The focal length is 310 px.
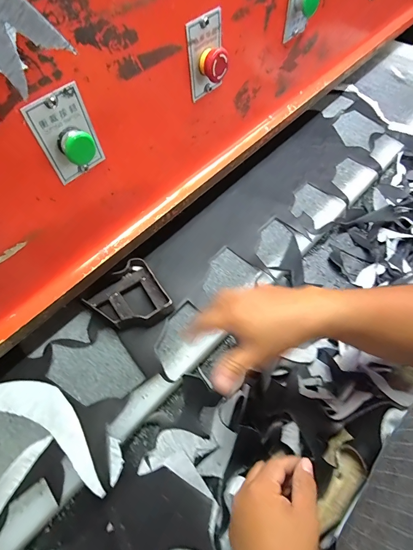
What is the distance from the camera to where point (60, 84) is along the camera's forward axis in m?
0.292

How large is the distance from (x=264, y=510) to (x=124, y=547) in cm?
19.0

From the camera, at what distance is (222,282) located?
505 millimetres

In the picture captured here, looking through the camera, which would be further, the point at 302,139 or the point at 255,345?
the point at 302,139

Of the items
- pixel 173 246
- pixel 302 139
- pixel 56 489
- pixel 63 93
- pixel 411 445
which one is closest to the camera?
pixel 411 445

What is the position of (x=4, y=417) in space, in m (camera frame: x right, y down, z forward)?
(-0.269, 0.190, 0.411)

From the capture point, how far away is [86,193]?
1.263 feet

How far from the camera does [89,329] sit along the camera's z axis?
1.537ft

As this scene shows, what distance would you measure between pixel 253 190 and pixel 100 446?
508 mm

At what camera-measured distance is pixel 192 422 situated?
428mm

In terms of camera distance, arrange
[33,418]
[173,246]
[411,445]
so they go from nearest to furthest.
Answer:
[411,445]
[33,418]
[173,246]

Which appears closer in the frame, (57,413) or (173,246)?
(57,413)

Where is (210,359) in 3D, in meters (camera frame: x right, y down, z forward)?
(0.006, 0.131, 0.474)

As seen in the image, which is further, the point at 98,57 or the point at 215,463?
the point at 215,463

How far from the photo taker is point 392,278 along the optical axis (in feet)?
1.641

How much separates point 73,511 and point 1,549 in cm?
7.5

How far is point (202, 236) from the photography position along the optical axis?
56.2cm

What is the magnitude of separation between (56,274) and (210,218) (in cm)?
29.4

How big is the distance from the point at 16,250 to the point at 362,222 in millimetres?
567

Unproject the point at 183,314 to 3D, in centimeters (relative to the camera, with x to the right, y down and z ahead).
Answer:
(-3.6, 6.2, 47.8)

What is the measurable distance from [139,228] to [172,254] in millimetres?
91

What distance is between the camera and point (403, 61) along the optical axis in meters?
0.801

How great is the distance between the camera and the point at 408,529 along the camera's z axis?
201mm
